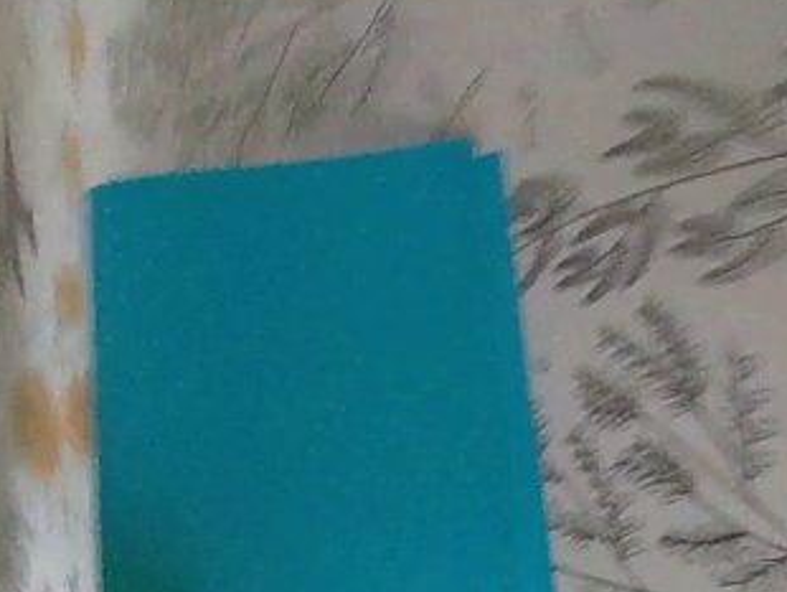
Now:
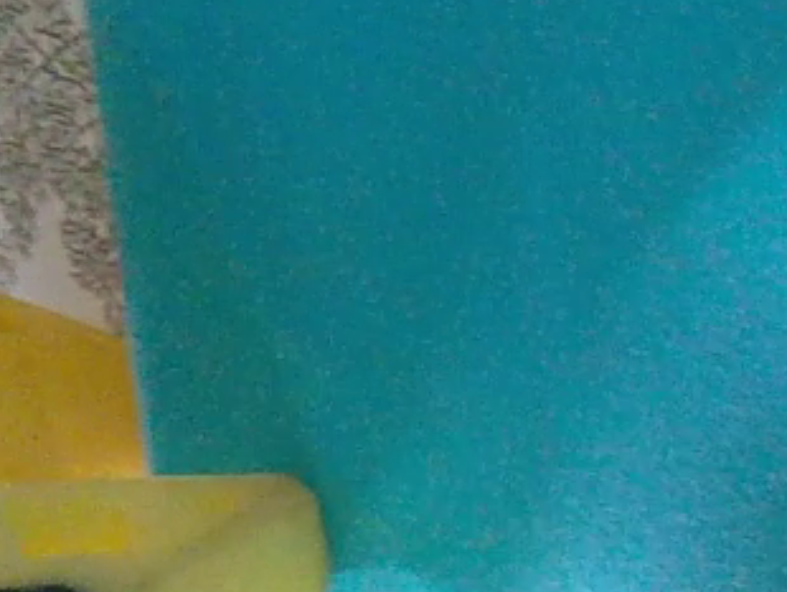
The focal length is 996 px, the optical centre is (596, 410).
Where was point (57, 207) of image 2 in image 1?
hidden
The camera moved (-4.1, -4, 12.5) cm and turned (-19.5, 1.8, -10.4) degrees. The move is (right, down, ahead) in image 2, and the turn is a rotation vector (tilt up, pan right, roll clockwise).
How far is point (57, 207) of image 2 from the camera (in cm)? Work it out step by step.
Match in image 1: hidden, so can't triangulate
Depth by eye ≈ 15.5 cm
